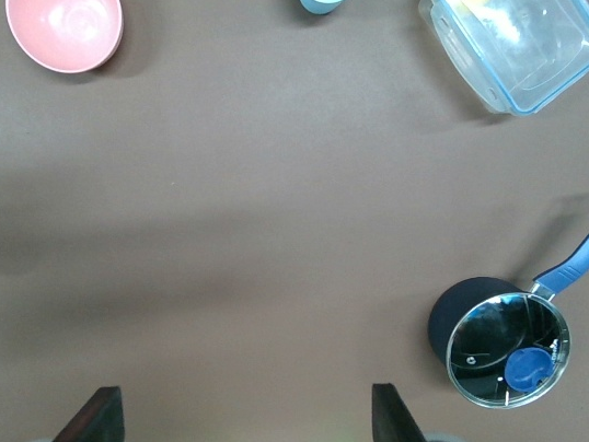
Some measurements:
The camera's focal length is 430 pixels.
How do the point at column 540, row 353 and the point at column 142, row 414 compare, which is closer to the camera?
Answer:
point at column 540, row 353
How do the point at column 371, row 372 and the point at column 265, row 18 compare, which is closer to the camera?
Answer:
point at column 265, row 18
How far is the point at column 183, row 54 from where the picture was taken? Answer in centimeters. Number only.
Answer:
55.6
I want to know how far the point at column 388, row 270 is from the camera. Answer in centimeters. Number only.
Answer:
62.6
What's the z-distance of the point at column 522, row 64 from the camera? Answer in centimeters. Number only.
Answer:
55.2
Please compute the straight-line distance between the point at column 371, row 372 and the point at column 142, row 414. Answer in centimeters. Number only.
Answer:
36.8
